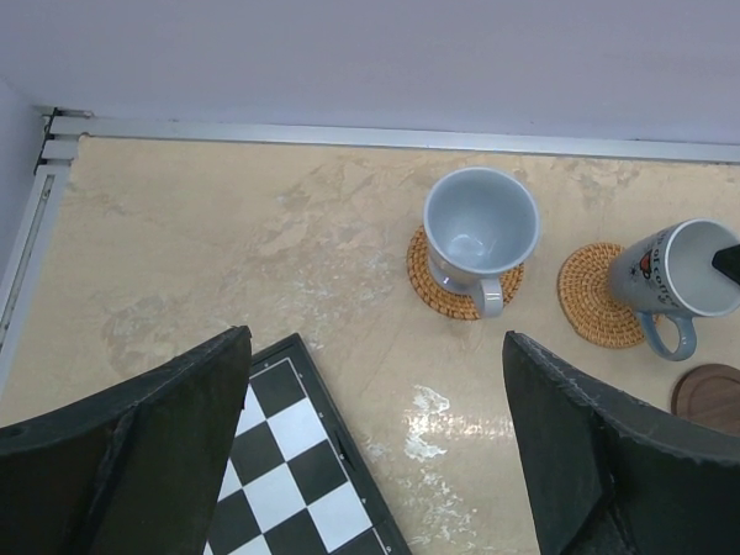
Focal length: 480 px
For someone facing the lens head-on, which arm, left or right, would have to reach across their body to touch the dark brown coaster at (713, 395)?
Right.
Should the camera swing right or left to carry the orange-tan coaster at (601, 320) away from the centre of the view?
Left.
